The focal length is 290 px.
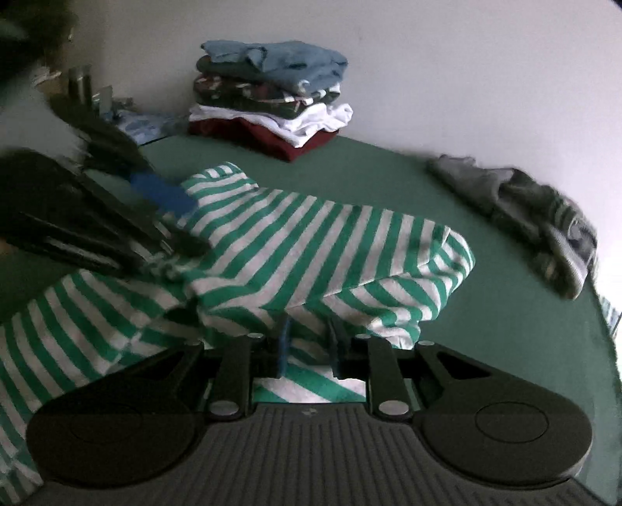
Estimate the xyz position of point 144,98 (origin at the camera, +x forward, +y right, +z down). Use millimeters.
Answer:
(815, -616, -573)

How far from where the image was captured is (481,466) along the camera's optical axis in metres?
0.036

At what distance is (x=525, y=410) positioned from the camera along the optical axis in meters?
0.047

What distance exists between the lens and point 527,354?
0.188 meters

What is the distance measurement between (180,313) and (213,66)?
0.426 meters

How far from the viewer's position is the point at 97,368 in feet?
0.420

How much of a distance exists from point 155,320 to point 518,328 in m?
0.291

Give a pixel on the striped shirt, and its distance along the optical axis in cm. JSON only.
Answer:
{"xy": [311, 249], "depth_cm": 21.9}

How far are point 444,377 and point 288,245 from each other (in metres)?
0.168

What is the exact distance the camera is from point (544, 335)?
204 mm

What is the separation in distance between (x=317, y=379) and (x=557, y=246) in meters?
0.357

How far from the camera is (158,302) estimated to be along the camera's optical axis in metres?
0.156

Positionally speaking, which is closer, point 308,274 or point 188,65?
point 308,274

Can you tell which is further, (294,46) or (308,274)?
(294,46)

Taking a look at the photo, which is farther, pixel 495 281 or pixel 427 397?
pixel 495 281

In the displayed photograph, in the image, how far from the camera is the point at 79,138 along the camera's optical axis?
5.04 inches

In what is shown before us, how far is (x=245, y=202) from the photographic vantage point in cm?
26.3

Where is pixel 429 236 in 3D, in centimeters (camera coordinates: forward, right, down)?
(23.1, 9.8, -1.6)
